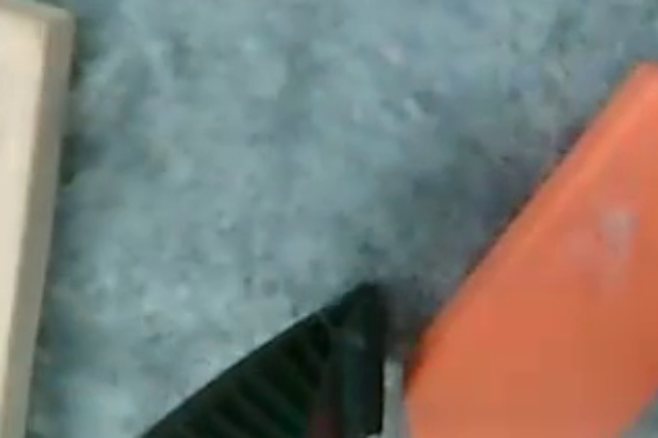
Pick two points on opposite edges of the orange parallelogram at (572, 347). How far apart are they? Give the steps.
Physical size ≈ 2.6 cm
Edge pixels: (476, 270), (645, 405)
Apparent size = √((645 - 476)² + (405 - 270)²) = 216 px
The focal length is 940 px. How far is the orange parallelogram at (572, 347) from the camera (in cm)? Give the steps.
Distance from the camera = focal length · physical size / apparent size = 940 · 2.6 / 216 = 11.3 cm
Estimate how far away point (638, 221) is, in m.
0.107
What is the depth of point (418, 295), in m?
0.117
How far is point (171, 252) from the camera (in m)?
0.115
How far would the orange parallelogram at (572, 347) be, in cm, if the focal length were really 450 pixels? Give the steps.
Distance from the camera = focal length · physical size / apparent size = 450 · 2.6 / 216 = 5.4 cm
